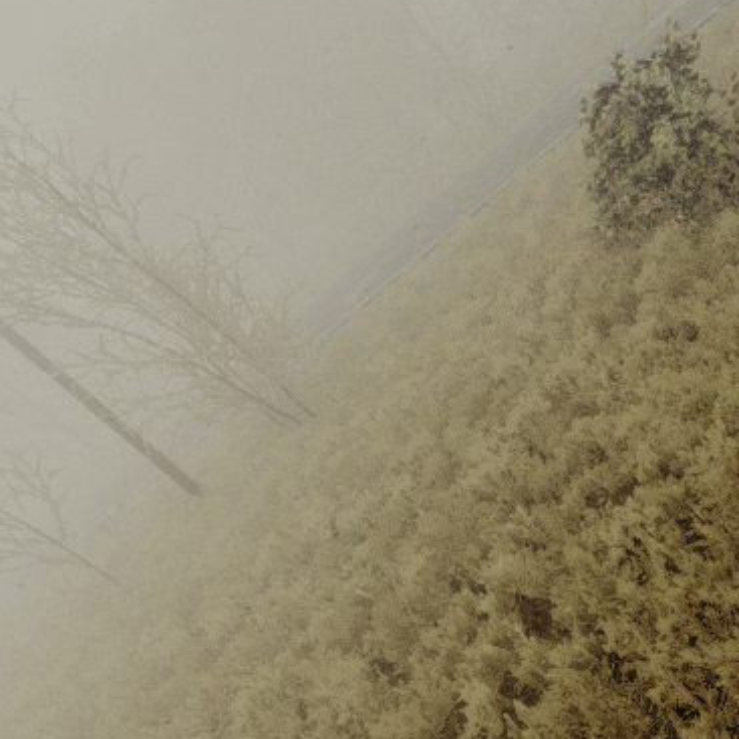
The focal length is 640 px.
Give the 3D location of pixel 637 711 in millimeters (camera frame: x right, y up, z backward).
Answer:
(1715, -2164, -4071)

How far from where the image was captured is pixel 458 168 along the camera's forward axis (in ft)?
90.9

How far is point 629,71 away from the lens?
8.42 m

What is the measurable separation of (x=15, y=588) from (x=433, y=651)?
23.8 m

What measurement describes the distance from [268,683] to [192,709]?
75.0 inches

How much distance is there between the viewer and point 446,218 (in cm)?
2027

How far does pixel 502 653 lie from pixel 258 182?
3427 centimetres

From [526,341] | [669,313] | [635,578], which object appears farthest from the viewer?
[526,341]

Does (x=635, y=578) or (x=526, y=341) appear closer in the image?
(x=635, y=578)

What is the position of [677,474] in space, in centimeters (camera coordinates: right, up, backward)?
(290, -97, -581)

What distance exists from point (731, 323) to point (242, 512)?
9.93 meters

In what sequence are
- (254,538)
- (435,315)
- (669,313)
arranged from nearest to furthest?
1. (669,313)
2. (254,538)
3. (435,315)

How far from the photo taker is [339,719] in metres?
6.25

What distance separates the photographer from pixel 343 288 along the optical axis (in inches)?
929

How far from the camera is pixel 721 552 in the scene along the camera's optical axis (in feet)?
15.8

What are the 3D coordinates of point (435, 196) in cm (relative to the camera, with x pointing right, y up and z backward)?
(272, 701, -2531)

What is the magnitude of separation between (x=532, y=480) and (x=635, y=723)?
9.17ft

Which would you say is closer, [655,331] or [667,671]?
[667,671]

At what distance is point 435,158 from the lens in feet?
114

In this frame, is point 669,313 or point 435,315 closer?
point 669,313

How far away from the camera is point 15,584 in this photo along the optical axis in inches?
1024
